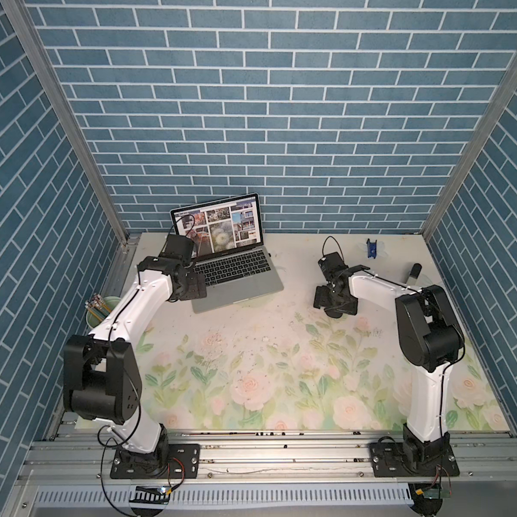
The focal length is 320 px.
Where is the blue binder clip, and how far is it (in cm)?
(372, 247), 117.4 cm
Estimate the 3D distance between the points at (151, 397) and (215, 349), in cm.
21.0
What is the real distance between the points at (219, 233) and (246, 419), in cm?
60.0
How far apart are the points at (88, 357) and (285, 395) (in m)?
0.534
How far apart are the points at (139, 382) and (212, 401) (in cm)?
39.2
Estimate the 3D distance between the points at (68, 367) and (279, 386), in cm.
55.7
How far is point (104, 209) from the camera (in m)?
1.135
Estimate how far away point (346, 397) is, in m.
0.852
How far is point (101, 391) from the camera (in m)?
0.464
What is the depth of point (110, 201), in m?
1.124
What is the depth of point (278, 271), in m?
1.122
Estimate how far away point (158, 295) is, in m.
0.588
